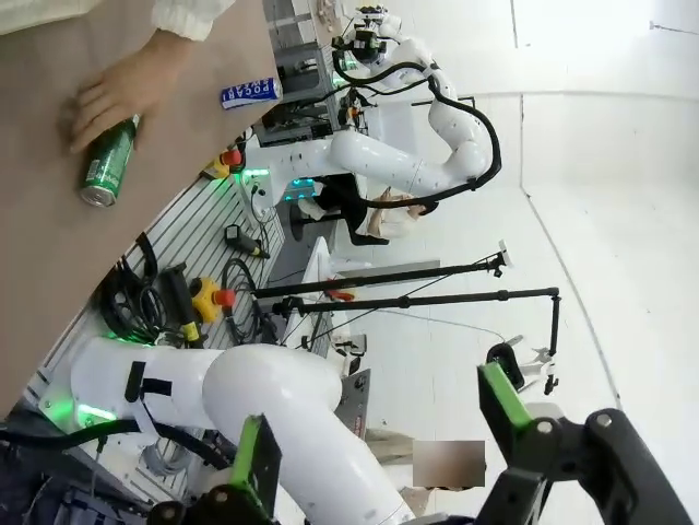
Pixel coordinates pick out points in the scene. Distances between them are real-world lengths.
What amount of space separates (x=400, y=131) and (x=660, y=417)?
122.68 inches

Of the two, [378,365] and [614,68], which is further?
[614,68]

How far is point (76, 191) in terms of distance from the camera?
1.317ft

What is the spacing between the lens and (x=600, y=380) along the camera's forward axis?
89.75 inches

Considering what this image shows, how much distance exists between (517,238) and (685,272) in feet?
5.860

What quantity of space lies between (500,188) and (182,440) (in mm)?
4961

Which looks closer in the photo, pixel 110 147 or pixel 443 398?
pixel 110 147

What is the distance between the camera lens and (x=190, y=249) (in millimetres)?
895

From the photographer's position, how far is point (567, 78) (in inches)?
147.27

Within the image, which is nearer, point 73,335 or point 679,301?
point 73,335

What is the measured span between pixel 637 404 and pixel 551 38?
12.751ft

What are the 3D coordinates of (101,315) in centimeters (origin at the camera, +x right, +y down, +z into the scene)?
(-42.9, 5.4, 56.4)

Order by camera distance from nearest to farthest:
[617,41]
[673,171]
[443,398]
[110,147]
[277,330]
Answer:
1. [110,147]
2. [277,330]
3. [443,398]
4. [617,41]
5. [673,171]

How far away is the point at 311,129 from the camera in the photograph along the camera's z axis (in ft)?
10.570

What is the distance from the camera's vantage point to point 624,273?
9.801 ft

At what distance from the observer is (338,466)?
1.018ft

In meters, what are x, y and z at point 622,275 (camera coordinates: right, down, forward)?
(2.374, -0.073, 2.982)

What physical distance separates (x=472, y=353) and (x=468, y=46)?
3.422 meters

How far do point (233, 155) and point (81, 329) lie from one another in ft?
1.979

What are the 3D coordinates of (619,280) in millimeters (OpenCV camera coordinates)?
(2313, -24, 2940)

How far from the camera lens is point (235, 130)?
84.3 cm

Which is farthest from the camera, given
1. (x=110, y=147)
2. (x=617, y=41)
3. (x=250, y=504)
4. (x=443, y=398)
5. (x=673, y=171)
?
(x=673, y=171)

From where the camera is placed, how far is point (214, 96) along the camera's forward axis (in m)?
0.741
